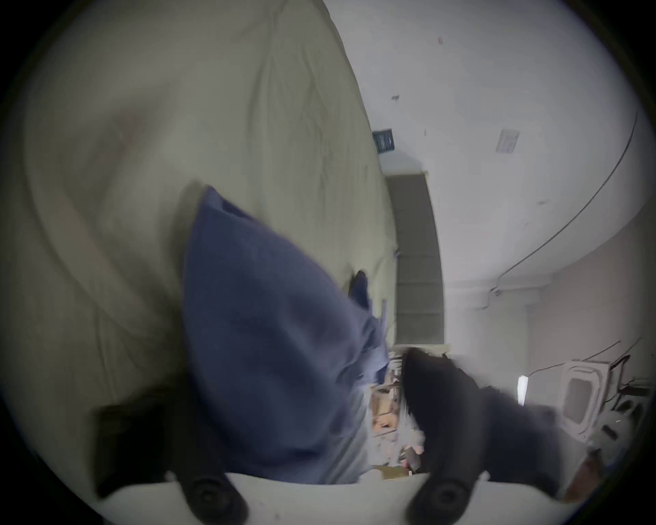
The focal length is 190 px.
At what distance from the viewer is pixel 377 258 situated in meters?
0.497

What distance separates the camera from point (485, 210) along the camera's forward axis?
152.2 centimetres

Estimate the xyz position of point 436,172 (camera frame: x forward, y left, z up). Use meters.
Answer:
(1.236, -0.826, 0.695)

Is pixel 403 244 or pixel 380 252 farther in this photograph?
pixel 403 244

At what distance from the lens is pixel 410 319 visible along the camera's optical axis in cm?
94.5

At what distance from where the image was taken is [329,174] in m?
0.210

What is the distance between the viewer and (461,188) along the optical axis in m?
1.333

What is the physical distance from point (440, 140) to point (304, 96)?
1265 mm

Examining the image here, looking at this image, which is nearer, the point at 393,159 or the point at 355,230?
the point at 355,230

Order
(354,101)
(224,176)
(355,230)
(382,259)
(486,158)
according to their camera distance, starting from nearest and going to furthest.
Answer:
1. (224,176)
2. (355,230)
3. (354,101)
4. (382,259)
5. (486,158)

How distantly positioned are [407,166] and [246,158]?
147.2 cm

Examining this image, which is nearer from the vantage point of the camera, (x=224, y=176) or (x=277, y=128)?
(x=224, y=176)

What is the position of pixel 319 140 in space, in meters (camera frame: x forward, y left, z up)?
(0.184, 0.010, 0.133)

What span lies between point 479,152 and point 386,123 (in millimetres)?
709

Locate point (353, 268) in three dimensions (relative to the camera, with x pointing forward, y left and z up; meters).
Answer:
(0.292, -0.038, -0.007)

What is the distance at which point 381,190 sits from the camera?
2.295 ft

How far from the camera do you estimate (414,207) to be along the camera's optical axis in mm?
1101

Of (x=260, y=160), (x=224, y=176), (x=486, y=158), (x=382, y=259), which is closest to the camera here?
(x=224, y=176)

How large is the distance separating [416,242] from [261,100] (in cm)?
108.5

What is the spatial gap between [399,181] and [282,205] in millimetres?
1296

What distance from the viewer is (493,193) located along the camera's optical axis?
1271 mm

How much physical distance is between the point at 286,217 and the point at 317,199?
60mm

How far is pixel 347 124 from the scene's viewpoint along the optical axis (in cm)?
30.2
